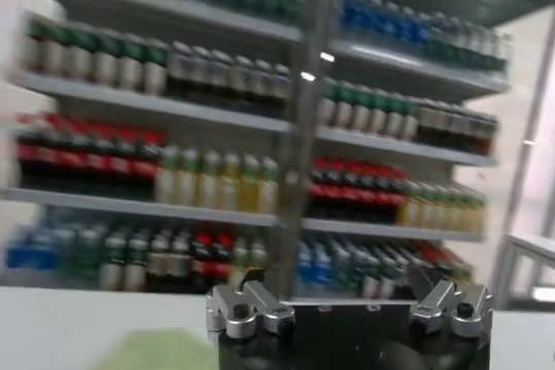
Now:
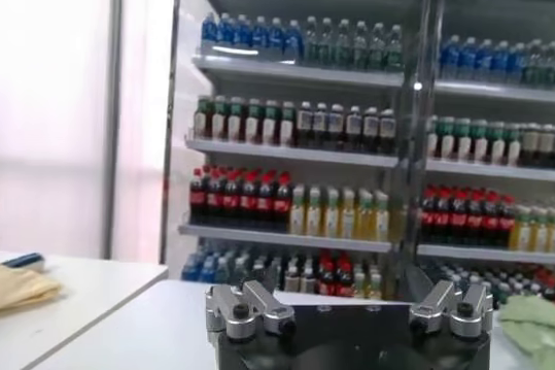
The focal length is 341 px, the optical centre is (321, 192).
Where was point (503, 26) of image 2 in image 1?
out of view
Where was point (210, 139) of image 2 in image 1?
[47, 76]
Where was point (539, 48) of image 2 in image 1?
[442, 22]
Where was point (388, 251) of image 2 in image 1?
[273, 225]
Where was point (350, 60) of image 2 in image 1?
[241, 0]
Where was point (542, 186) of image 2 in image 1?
[431, 163]
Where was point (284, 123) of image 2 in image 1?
[152, 66]
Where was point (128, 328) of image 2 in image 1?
out of view
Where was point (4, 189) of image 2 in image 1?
out of view
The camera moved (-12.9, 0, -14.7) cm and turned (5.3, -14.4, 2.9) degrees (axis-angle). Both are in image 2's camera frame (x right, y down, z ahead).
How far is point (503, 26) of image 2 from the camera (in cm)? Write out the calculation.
Same point in image 1: out of view, so can't triangulate
Depth by eye ~ 161.4 cm
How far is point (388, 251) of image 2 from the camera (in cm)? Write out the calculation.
Same point in image 1: (273, 225)
Lens distortion: small
Without the rotation = (273, 225) rotated by (-5.3, 14.4, -2.9) degrees = (362, 257)
Disparity in x = 362 - 388 = -26 px
Pixels from centre = 362 - 321 = 41 px
Depth = (focal length * move right - pixels from centre * move ahead) / disparity = (341 * (-12.9) - 41 * (-14.7)) / (-26) = (-4398.9 - (-602.7)) / (-26) = -3796.2 / (-26) = 146.0 cm
